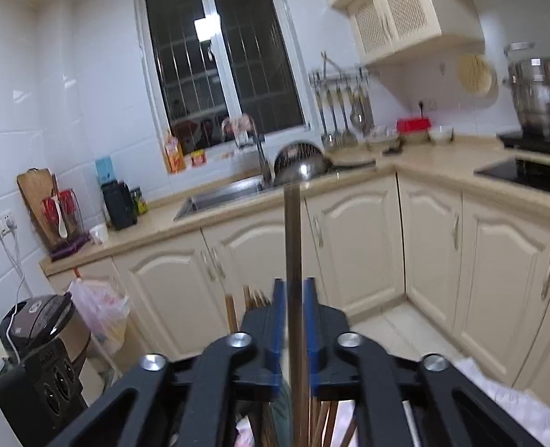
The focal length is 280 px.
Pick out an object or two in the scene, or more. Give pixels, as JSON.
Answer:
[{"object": "steel pot", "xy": [545, 92]}, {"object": "sink", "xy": [220, 198]}, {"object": "pink checked cloth", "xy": [530, 429]}, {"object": "window", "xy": [220, 60]}, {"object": "single chopstick", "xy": [293, 254]}]

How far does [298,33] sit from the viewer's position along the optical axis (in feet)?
4.541

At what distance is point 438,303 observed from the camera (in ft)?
3.445

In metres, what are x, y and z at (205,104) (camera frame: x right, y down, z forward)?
(-0.429, -0.710, 1.525)

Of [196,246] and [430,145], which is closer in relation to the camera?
[196,246]

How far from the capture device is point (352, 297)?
1.287m

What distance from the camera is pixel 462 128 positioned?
122.0 cm

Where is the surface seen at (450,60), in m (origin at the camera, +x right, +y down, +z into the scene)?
(0.926, -0.881, 1.079)

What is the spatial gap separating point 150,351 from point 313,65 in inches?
71.59

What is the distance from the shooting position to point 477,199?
682 millimetres

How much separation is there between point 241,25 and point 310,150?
3.107ft

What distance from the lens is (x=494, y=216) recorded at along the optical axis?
62.3cm

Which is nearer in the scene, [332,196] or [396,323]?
[332,196]

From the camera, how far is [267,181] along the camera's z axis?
1.462m

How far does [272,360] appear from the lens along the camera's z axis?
7.6 cm

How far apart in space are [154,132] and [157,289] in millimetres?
888

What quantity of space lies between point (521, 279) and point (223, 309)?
1.146 meters

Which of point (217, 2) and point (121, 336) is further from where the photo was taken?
point (217, 2)
